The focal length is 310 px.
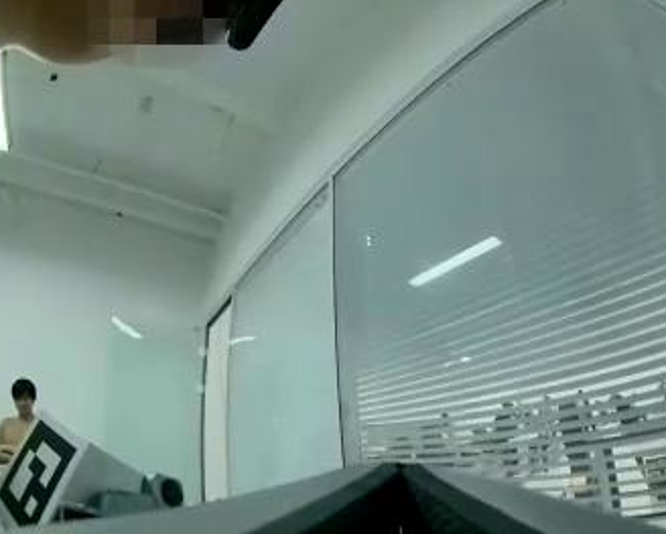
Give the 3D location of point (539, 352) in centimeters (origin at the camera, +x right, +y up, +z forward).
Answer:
(37.0, -15.1, 45.9)

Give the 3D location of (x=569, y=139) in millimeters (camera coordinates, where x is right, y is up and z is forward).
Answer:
(485, 293, 517)

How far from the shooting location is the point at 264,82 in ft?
6.23

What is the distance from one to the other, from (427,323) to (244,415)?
1228 millimetres

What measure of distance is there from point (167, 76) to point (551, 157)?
2.29 meters

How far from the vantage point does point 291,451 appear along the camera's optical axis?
105.1cm

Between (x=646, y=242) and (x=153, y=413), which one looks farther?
(x=153, y=413)

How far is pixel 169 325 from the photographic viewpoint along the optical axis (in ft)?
8.39

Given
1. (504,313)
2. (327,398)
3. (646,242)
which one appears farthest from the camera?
(327,398)

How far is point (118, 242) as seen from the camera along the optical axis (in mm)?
2606

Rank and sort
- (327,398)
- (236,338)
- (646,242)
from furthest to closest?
(236,338), (327,398), (646,242)

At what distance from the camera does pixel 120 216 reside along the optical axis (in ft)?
8.80

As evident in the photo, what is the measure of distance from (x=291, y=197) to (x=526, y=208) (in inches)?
48.08

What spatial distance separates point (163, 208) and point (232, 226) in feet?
2.77

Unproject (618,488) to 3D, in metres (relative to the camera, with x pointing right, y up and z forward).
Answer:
(0.425, -0.338, 0.268)

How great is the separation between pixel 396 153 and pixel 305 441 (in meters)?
1.04

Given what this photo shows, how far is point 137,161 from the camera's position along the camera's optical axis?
242.5 cm

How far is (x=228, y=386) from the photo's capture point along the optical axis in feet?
5.88

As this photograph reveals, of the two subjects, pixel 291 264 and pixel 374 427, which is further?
pixel 291 264

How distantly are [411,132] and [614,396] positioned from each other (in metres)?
0.93

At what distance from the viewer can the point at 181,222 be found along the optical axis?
2770 mm

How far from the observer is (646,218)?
357mm

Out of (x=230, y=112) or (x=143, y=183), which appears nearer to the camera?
(x=230, y=112)
